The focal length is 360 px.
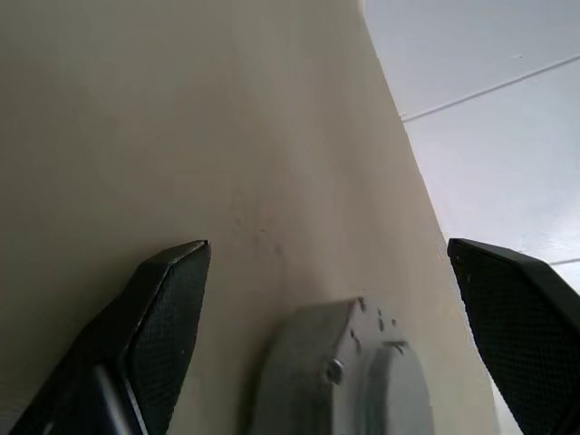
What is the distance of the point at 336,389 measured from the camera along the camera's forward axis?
0.094 metres

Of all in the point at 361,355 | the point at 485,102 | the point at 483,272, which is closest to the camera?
the point at 483,272

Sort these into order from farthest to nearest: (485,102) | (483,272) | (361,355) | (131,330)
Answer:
(485,102), (361,355), (483,272), (131,330)

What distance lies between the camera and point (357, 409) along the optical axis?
0.324 feet

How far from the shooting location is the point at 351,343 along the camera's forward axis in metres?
0.106

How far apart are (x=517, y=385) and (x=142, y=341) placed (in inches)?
2.88

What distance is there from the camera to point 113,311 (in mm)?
63

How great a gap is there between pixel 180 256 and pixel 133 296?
1.5cm

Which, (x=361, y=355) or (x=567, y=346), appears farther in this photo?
(x=361, y=355)

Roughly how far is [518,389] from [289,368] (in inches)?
2.23

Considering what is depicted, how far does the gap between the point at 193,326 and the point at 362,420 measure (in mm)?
54

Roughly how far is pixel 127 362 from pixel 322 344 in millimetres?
60

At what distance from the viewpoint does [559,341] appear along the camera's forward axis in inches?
2.40

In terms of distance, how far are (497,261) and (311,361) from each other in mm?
55

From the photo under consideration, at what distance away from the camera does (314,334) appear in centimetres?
11.1

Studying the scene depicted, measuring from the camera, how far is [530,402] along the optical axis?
2.67 inches

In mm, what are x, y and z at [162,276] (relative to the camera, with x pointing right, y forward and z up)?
(-25, 71, -12)

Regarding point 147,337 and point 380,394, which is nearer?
point 147,337

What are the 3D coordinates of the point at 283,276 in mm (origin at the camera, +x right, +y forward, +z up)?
(-3, 146, -24)

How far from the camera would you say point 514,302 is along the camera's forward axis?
7.2cm

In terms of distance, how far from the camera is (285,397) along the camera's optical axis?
9.9 cm

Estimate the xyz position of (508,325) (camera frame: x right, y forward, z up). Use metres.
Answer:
(0.045, 0.073, -0.022)
